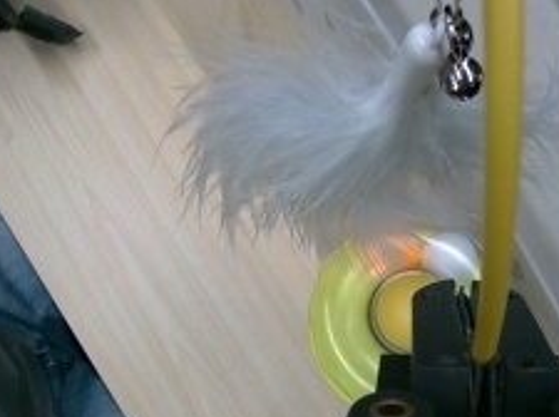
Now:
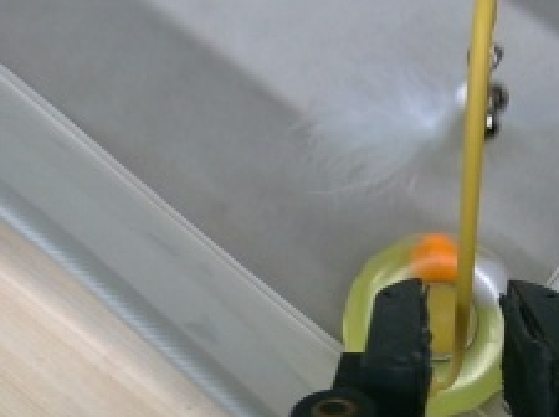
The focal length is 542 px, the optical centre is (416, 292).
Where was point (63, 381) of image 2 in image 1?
[285, 272]
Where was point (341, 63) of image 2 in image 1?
[538, 141]
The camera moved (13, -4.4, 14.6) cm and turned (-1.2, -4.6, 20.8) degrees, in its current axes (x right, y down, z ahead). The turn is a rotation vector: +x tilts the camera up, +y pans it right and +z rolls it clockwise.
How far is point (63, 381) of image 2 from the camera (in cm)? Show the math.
Same point in image 1: (285, 272)
Lens distortion: small
Corrected for the turn = (285, 272) rotated by (1.2, 4.6, -20.8) degrees = (329, 301)
Parallax in x = 329 - 63 = 266 px
Pixels from centre = 329 - 416 = -87 px
Depth = (focal length * move right - pixels from centre * move ahead) / parallax = (542 * 13 - (-87) * 14.6) / 266 = (7046 - (-1270.2)) / 266 = 8316.2 / 266 = 31.3 cm
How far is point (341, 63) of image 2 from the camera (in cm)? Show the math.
Same point in image 1: (538, 141)
Lens distortion: small
Corrected for the turn = (538, 141) rotated by (1.2, 4.6, -20.8) degrees = (519, 84)
Parallax in x = 519 - 341 = 178 px
Pixels from centre = 519 - 416 = 103 px
Depth = (focal length * move right - pixels from centre * move ahead) / parallax = (542 * 13 - 103 * 14.6) / 178 = (7046 - 1503.8) / 178 = 5542.2 / 178 = 31.1 cm
